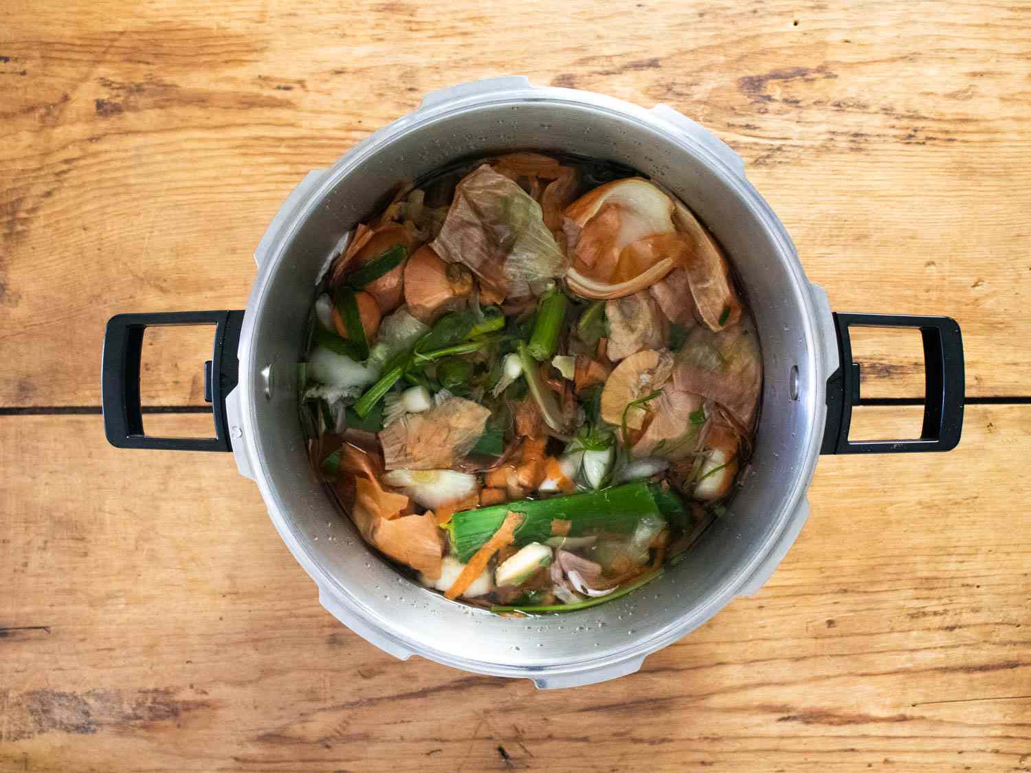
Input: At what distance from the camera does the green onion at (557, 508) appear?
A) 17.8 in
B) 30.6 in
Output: A)
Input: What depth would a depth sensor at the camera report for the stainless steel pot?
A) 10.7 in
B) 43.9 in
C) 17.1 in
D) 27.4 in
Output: C)
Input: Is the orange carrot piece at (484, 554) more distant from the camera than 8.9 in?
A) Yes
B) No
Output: A)
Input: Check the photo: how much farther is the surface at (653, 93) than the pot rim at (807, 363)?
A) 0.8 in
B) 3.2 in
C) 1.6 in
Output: B)
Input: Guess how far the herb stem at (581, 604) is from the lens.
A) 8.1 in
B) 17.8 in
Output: B)
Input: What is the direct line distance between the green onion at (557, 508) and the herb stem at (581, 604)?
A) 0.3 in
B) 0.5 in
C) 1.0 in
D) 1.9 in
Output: D)
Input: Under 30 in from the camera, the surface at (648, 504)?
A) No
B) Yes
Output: B)
